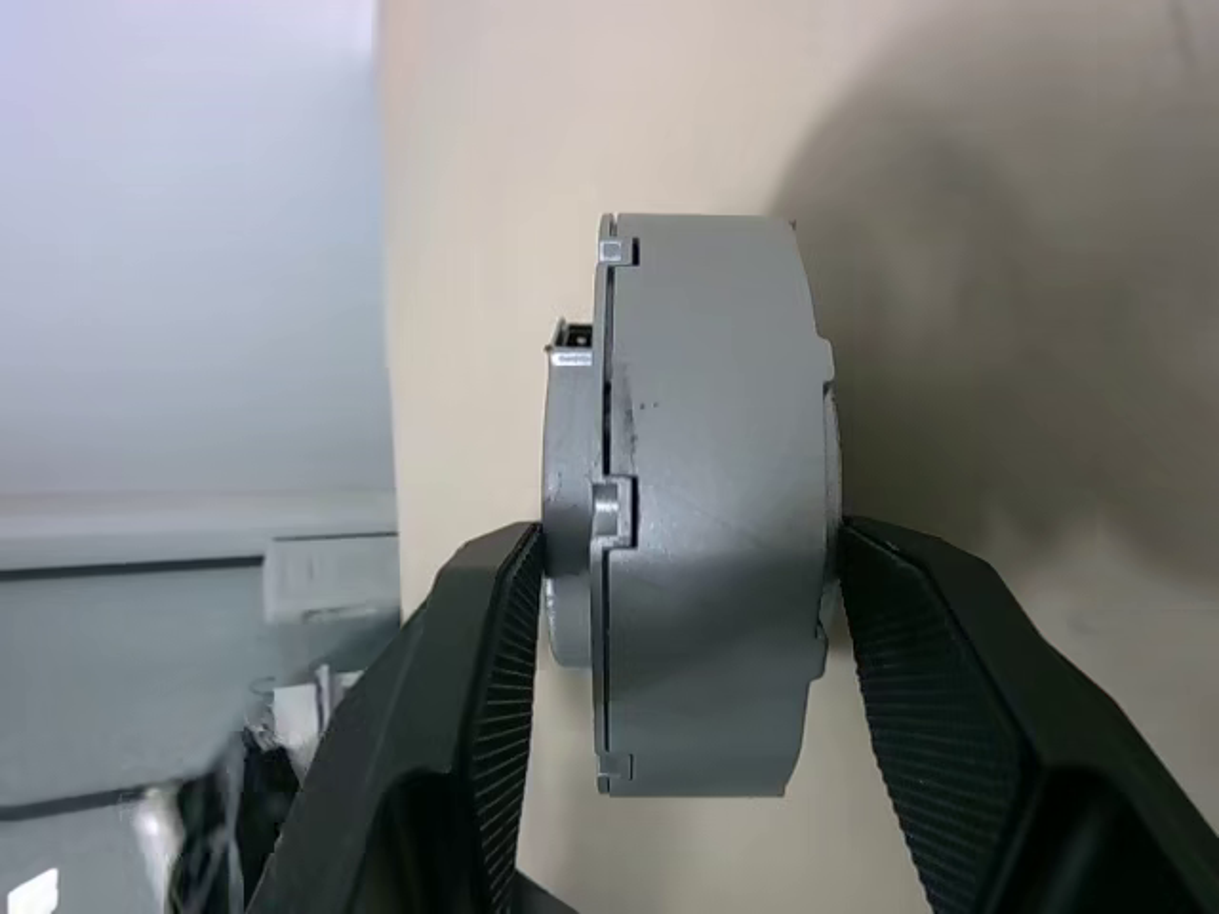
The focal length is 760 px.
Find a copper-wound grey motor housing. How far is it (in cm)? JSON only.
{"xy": [692, 429], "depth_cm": 8.8}
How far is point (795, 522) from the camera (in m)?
0.086
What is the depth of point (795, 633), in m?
0.088
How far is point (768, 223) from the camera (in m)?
0.107
